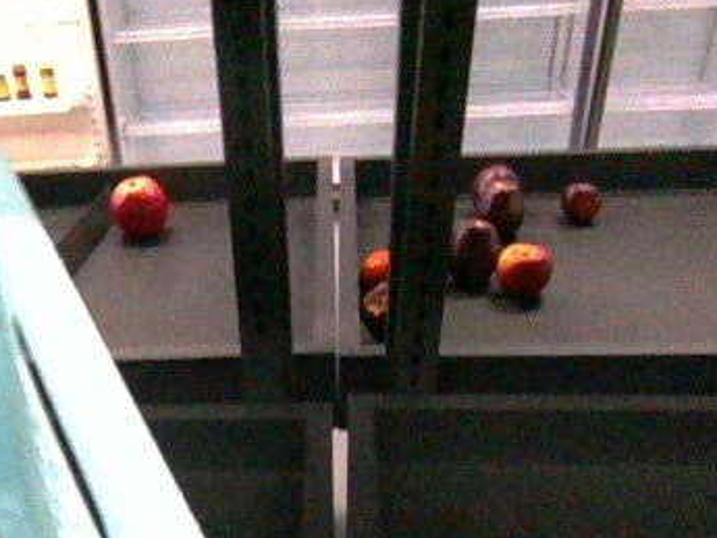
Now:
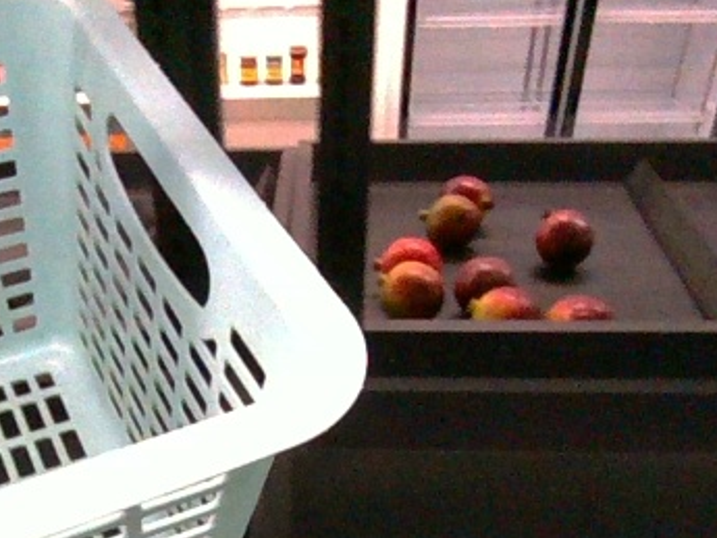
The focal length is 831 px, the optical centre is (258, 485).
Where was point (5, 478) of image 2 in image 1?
out of view
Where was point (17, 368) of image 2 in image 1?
out of view
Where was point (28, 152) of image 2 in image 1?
out of view
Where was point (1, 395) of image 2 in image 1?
out of view
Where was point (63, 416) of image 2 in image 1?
out of view
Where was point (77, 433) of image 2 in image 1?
out of view
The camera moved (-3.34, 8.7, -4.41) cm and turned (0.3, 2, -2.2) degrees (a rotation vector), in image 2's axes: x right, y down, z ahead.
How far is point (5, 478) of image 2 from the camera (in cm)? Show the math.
In image 1: out of view, so can't triangulate
Depth ≈ 42.9 cm
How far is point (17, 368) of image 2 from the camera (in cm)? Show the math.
In image 1: out of view, so can't triangulate
Depth ≈ 47.1 cm
